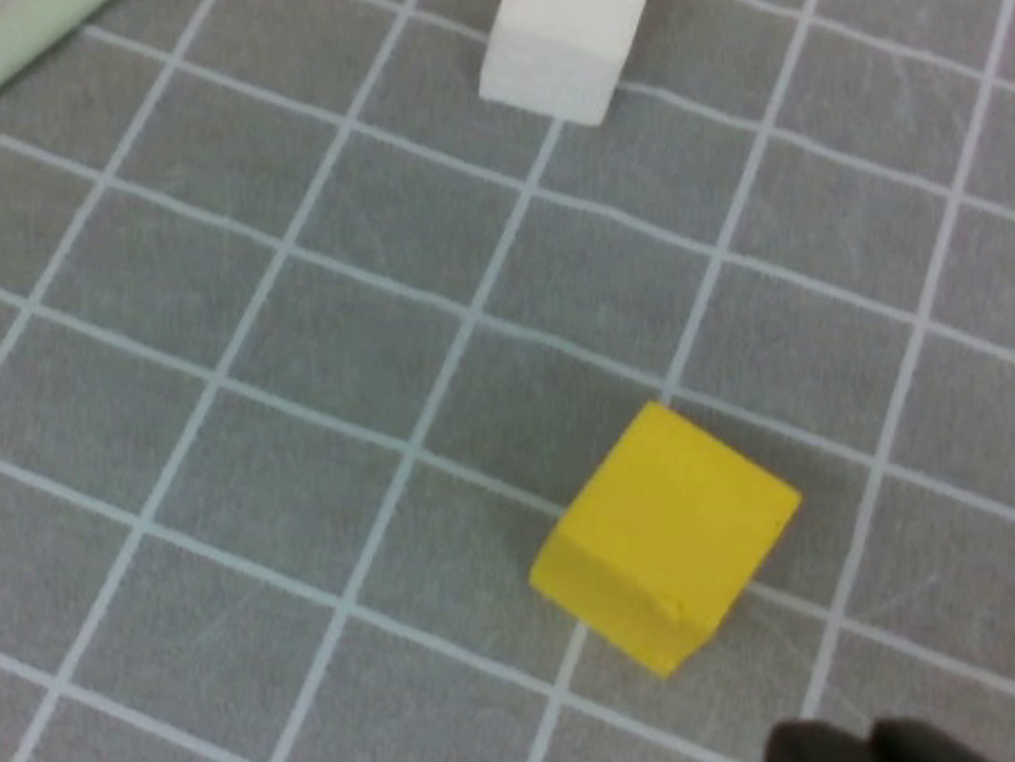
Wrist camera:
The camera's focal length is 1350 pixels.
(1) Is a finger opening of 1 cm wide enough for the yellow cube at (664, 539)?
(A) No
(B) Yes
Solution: (A) No
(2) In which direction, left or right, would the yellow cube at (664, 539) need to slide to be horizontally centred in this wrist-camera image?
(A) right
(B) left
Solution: (B) left
